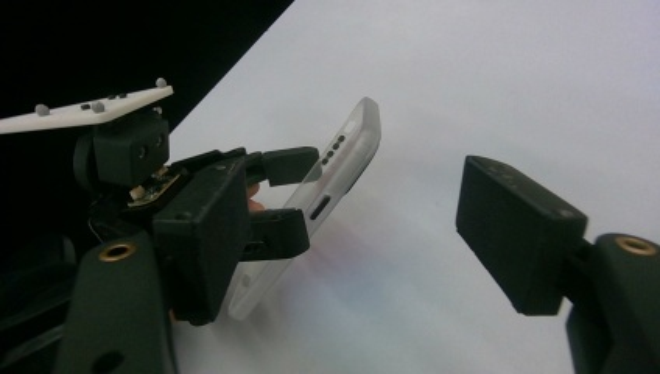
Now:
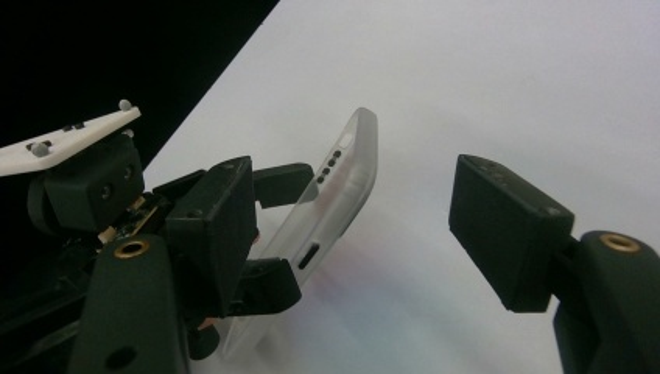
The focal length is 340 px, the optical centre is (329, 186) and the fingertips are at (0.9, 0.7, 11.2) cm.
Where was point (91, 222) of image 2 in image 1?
[128, 176]
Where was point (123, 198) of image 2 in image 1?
[156, 160]
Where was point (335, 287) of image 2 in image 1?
[328, 264]
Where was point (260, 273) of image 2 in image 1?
[278, 219]
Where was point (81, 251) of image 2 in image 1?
[112, 205]
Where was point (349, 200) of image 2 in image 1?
[352, 166]
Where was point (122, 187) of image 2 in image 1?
[154, 152]
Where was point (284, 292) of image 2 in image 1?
[297, 238]
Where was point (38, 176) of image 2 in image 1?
[89, 132]
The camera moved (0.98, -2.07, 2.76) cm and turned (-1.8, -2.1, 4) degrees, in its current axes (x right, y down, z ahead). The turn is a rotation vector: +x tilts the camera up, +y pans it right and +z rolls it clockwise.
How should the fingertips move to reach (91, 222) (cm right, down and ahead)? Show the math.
Same point in image 1: (128, 176)
Lens distortion: small
Without the rotation = (128, 176) rotated by (1.8, 2.1, -4) degrees = (144, 179)
Parallax in x = 144 − 91 = 53 px
Pixels from centre = 144 − 329 = -185 px
Depth = (focal length × move right − pixels from centre × move ahead) / parallax = (340 × 0.98 − (-185) × 2.76) / 53 = (333.2 − (-510.6)) / 53 = 843.8 / 53 = 15.9 cm
Right of the camera ≈ -11.3 cm
Down from the camera ≈ 1.7 cm
Offset = (right, down, depth) − fingertips = (-11.3, 1.7, 15.9) − (0.9, 0.7, 11.2) = (-12.2, 1.0, 4.7) cm
Between the fingers? no
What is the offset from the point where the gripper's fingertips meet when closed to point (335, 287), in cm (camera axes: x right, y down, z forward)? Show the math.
Same point in image 1: (328, 264)
Lens distortion: small
Without the rotation = (328, 264) rotated by (1.8, 2.1, -4) degrees = (345, 252)
Parallax in y = 252 − 287 = -35 px
Pixels from centre = 252 − 186 = 66 px
Depth = (focal length × move down − pixels from centre × move ahead) / parallax = (340 × (-2.07) − 66 × 2.76) / (-35) = (-703.8 − 182.16) / (-35) = -885.96 / (-35) = 25.3 cm
Right of the camera = (x − centre x) × depth / focal length = (335 − 329) × 25.3 / 340 = 0.4 cm
Down from the camera = (y − centre y) × depth / focal length = (287 − 186) × 25.3 / 340 = 7.5 cm
Offset = (right, down, depth) − fingertips = (0.4, 7.5, 25.3) − (0.9, 0.7, 11.2) = (-0.5, 6.8, 14.1) cm
Between the fingers? no
